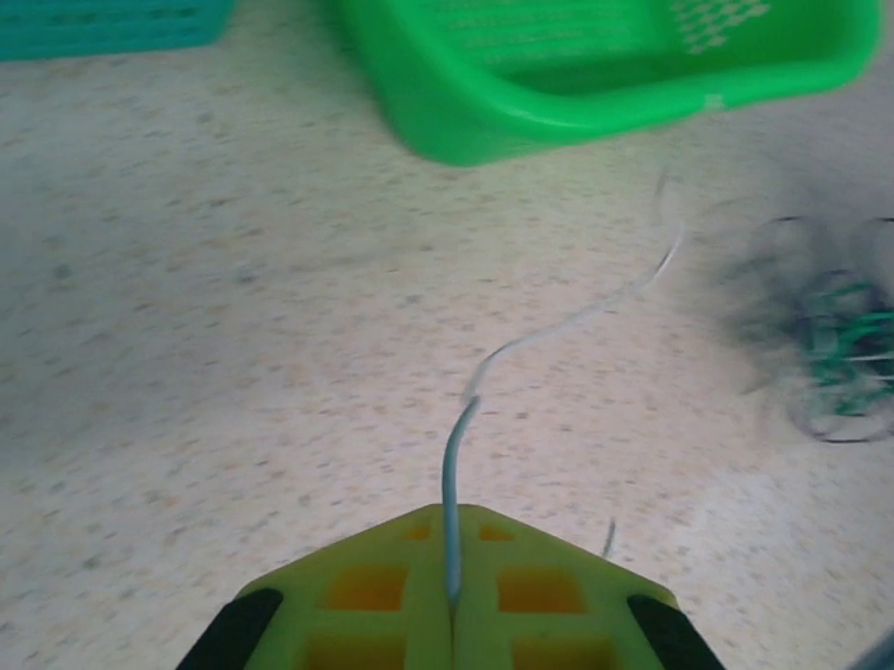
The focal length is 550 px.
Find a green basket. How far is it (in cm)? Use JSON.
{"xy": [587, 70], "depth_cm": 30.9}
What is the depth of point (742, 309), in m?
0.321
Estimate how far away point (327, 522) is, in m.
0.214
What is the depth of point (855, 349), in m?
0.325
